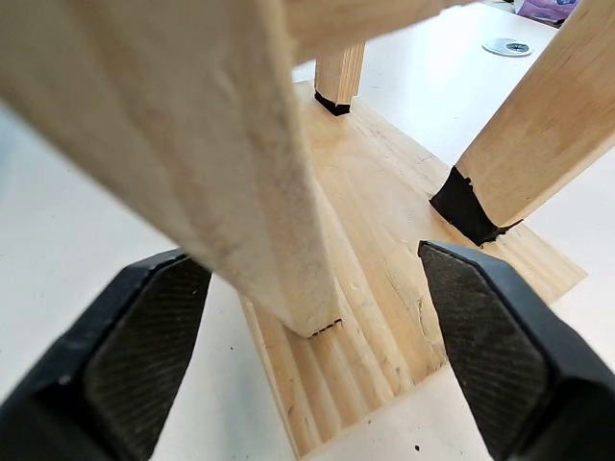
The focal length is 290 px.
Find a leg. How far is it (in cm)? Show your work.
Position in the image: (553, 125)
Opposite edges: (509, 96), (593, 161)
Size in the image = sqrt((593 - 509)**2 + (161 - 96)**2) = 106 px
True size ~ 4.4 cm
Depth = focal length * true size / size in the image = 290 * 4.4 / 106 = 12.0 cm
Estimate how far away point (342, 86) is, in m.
0.230
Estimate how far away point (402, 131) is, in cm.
25.0
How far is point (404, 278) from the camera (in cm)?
15.0
